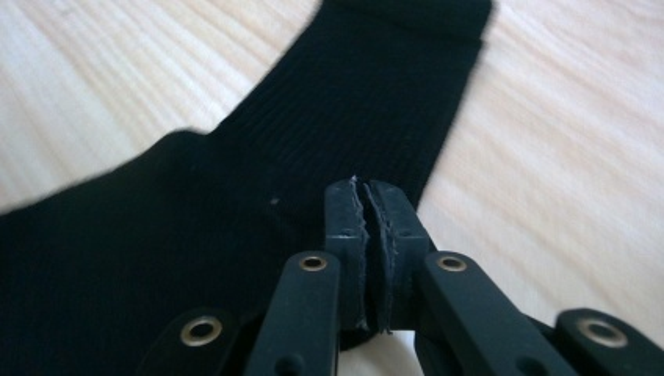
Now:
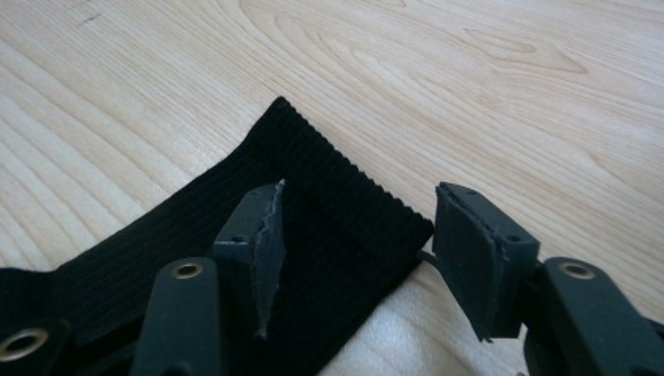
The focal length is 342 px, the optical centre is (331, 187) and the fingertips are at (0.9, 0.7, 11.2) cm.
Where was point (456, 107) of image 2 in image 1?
[595, 61]
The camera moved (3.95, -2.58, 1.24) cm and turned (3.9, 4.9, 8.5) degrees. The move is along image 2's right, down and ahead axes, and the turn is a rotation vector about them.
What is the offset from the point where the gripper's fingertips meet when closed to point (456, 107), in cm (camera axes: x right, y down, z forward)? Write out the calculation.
Match in image 1: (595, 61)
Lens distortion: small
Without the rotation = (595, 61) rotated by (-3.9, -4.9, -8.5) degrees = (528, 61)
Shift in x = 528 - 456 = 72 px
Pixels from centre = 528 - 331 = 197 px
Depth = (focal length * move right - pixels from centre * move ahead) / shift = (342 * 3.95 - 197 * 1.24) / 72 = (1350.9 - 244.28) / 72 = 1106.62 / 72 = 15.4 cm
Right of the camera = (x - centre x) * depth / focal length = (456 - 331) * 15.4 / 342 = 5.6 cm
Down from the camera = (y - centre y) * depth / focal length = (107 - 187) * 15.4 / 342 = -3.6 cm
Offset = (right, down, depth) - fingertips = (5.6, -3.6, 15.4) - (0.9, 0.7, 11.2) = (4.7, -4.3, 4.2) cm
Is that point where the fingertips would close? no
